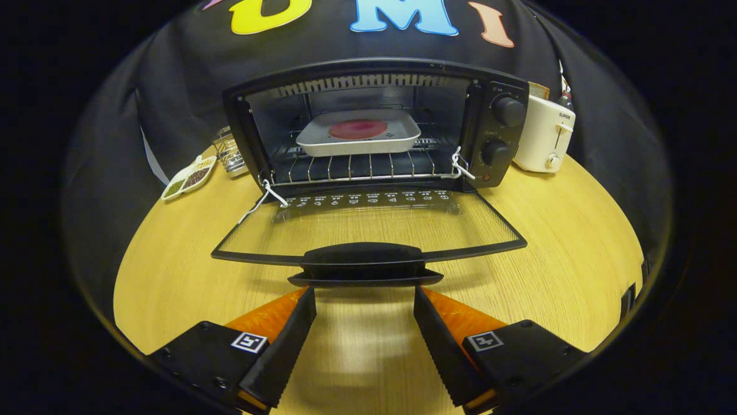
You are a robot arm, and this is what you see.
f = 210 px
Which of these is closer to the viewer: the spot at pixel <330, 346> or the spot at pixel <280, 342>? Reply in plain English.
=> The spot at pixel <280, 342> is closer.
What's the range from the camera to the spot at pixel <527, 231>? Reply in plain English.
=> About 204 mm from the camera.
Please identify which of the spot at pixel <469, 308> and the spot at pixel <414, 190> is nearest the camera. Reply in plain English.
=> The spot at pixel <469, 308>, it seems.
